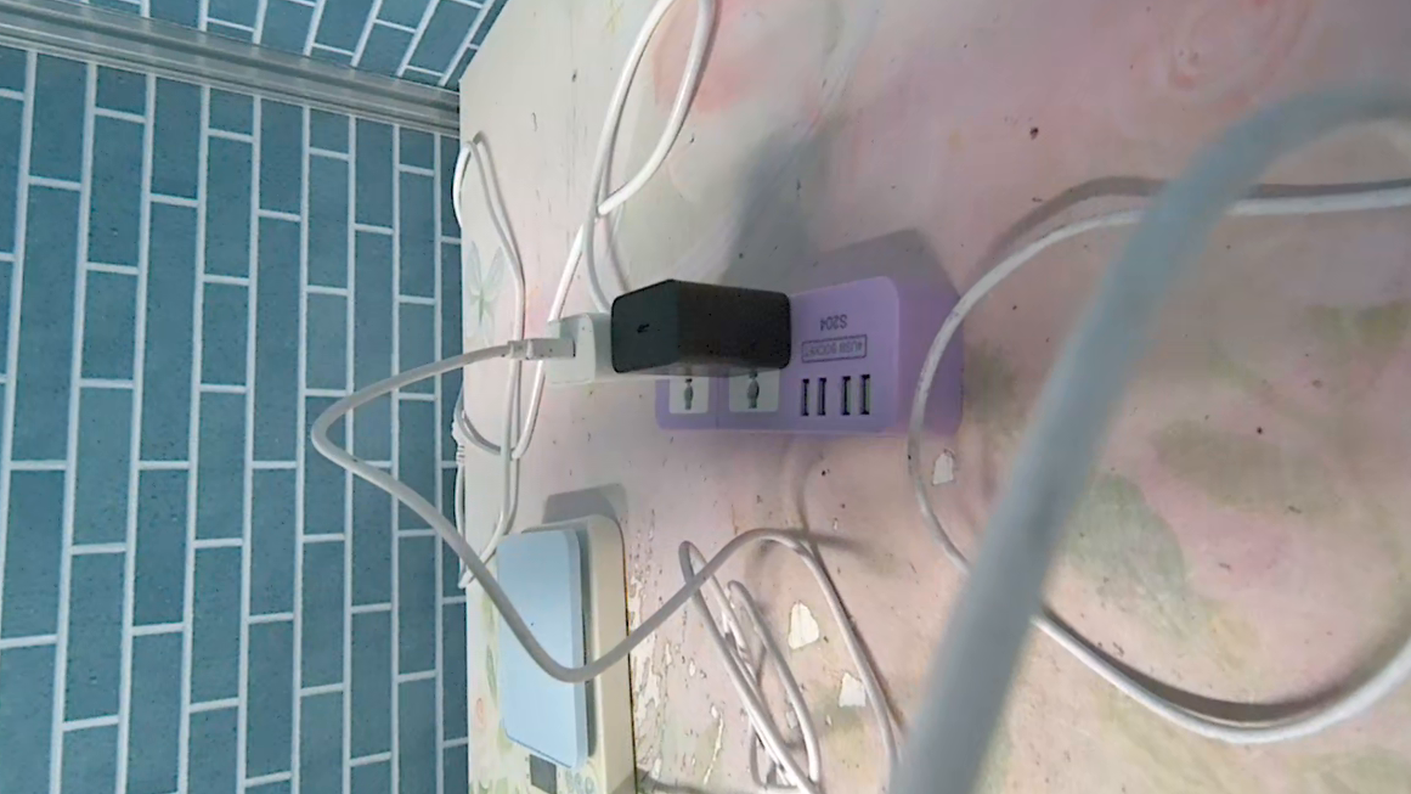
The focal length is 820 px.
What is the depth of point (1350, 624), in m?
0.184
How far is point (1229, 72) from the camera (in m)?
0.211
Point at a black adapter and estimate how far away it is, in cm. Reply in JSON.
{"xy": [705, 330], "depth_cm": 28.8}
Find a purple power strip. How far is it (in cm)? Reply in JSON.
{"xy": [859, 325], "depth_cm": 27.9}
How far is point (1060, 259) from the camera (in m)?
0.250
